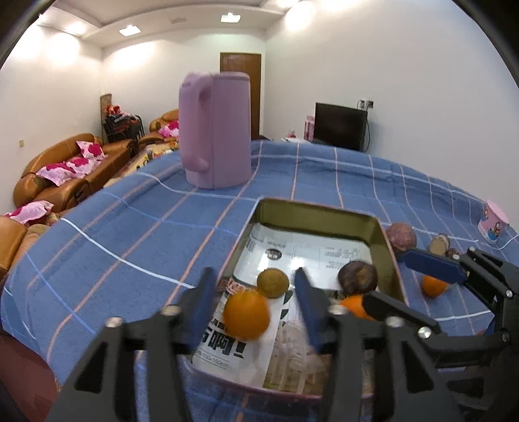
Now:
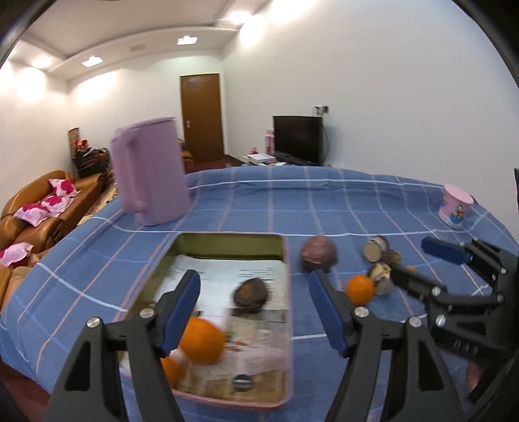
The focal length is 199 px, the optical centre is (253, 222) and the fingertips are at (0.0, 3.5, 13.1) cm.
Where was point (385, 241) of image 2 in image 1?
[448, 240]
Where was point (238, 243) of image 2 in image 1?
[327, 218]
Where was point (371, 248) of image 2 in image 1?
[439, 245]
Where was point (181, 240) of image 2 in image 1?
[263, 207]
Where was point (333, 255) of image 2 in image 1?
[415, 244]
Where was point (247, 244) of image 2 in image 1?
[334, 221]
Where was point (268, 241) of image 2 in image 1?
[356, 220]
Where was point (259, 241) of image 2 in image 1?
[347, 220]
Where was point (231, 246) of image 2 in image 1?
[318, 220]
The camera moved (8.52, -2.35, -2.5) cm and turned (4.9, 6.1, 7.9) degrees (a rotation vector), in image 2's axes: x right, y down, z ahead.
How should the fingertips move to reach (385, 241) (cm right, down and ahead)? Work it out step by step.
Same point in image 1: (448, 240)
Lens distortion: too large to triangulate
Depth by eye: about 24.9 cm
Right of the camera: about 19.6 cm
Down from the camera: about 2.9 cm
From the fingertips = (right, down, depth) - fingertips = (19.6, 2.9, 24.9) - (0.0, 3.5, 13.1) = (19.6, -0.6, 11.8) cm
Would closing now pinch that exact spot? no
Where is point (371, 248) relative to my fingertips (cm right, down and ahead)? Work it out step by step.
Same point in image 1: (439, 245)
Lens distortion: too large to triangulate
Depth by eye: about 25.2 cm
Right of the camera: about 17.3 cm
Down from the camera: about 3.9 cm
From the fingertips = (right, down, depth) - fingertips = (17.3, 3.9, 25.2) - (0.0, 3.5, 13.1) = (17.3, 0.4, 12.1) cm
Would closing now pinch that exact spot? no
